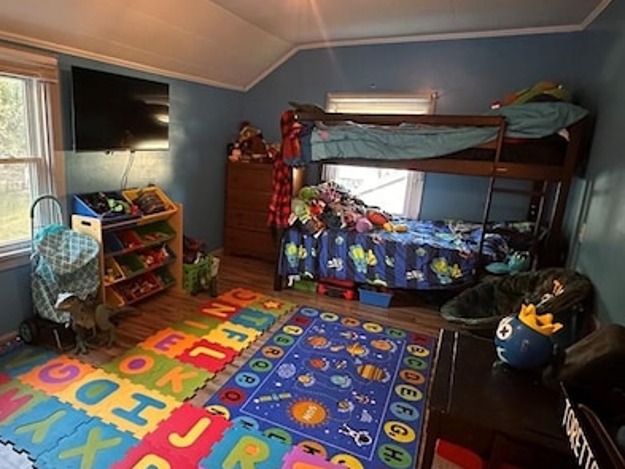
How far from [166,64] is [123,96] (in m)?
0.73

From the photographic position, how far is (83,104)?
8.54 feet

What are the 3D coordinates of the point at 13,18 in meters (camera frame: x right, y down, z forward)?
(-1.79, -1.30, 2.10)

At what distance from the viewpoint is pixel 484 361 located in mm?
1726

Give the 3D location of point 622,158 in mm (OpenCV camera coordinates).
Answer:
(1520, -390, 2290)

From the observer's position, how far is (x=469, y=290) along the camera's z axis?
328cm

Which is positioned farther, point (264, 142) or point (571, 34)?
point (264, 142)

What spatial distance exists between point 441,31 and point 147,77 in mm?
2746

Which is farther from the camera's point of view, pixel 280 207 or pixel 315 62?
pixel 315 62

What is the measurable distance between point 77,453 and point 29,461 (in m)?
0.20

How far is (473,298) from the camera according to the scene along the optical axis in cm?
325

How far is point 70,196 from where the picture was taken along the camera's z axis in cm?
279

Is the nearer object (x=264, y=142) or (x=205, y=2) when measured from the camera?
(x=205, y=2)

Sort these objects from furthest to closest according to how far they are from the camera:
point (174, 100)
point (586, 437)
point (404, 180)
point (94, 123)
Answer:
point (404, 180), point (174, 100), point (94, 123), point (586, 437)

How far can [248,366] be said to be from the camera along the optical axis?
101 inches

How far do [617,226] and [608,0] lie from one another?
1.81 m

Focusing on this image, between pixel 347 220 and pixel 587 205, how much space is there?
5.57ft

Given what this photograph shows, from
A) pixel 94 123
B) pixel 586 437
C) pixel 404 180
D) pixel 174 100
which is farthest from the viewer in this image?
pixel 404 180

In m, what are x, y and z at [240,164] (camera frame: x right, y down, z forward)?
(-0.85, -0.80, 4.45)

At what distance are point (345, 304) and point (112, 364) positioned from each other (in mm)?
2050

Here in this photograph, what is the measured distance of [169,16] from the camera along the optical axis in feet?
9.49

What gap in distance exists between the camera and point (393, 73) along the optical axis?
425cm

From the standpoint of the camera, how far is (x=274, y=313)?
3.35 meters
